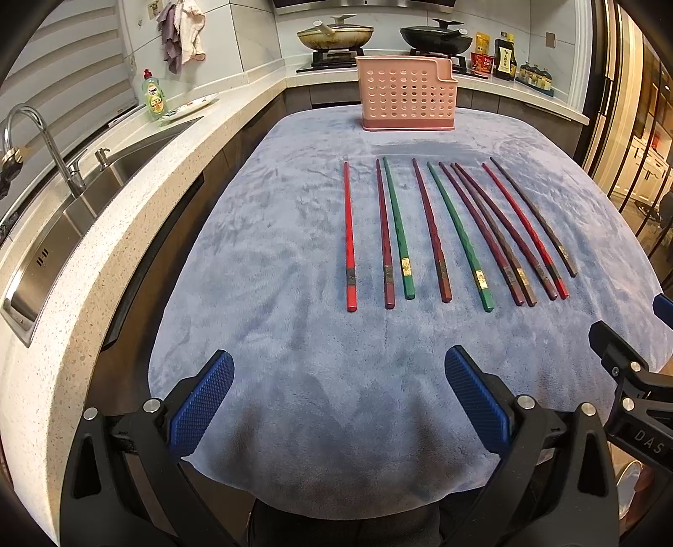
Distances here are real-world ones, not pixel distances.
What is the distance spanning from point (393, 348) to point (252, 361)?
0.107 m

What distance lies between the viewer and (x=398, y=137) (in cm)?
39.8

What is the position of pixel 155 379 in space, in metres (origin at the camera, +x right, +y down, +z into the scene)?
(-0.163, 0.095, 0.175)

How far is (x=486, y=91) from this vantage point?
2.127 feet

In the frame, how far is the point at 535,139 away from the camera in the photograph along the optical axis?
1.316 ft

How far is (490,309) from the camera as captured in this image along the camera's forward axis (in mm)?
184

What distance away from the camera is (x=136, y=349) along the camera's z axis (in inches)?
8.37

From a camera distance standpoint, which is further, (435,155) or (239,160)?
(239,160)

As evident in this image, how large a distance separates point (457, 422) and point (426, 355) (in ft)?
0.180

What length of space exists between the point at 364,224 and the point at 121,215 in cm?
28.6

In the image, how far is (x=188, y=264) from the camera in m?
0.258

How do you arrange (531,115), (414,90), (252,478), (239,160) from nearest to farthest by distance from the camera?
1. (252,478)
2. (414,90)
3. (239,160)
4. (531,115)

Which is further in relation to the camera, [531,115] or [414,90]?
[531,115]

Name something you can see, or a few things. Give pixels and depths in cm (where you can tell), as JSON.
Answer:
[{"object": "sink", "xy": [80, 202]}, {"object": "pink perforated utensil holder", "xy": [406, 94], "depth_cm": 36.5}, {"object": "dish-soap bottle", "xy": [155, 95], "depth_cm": 59.0}, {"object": "blue-grey cloth", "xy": [294, 370], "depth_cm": 17.6}]

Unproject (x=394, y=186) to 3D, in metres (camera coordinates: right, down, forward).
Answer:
(0.071, -0.107, 0.303)

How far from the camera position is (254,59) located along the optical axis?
717mm

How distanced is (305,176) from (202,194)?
0.594 ft

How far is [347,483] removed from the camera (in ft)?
0.400
